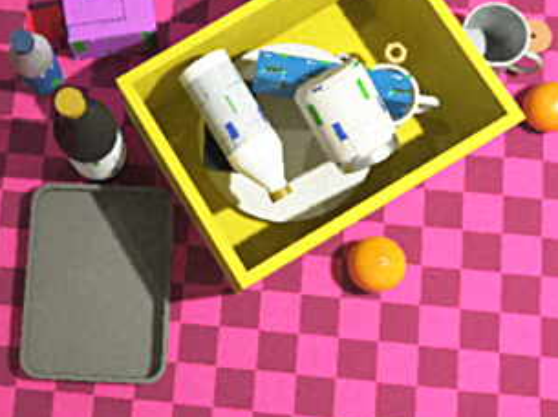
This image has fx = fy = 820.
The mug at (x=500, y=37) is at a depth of 1.217 m.
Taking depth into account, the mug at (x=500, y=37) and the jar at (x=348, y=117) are 0.360 m apart.
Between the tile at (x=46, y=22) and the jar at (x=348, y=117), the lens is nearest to the jar.
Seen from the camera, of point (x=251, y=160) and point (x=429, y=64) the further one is point (x=429, y=64).
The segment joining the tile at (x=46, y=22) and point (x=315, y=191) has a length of 0.464 m.
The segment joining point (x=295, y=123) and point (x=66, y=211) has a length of 0.342 m.
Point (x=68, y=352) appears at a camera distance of 1.109 m.
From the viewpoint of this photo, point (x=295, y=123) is 1.131 m away.
